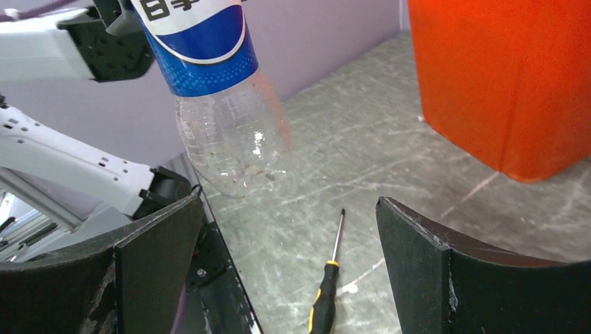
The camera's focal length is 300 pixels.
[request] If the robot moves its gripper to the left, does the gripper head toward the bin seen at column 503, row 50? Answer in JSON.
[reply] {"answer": false}
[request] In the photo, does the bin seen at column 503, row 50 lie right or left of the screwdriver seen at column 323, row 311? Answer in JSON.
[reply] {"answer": "right"}
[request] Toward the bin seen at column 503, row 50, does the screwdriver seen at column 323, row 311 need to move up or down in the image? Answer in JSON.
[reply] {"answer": "up"}
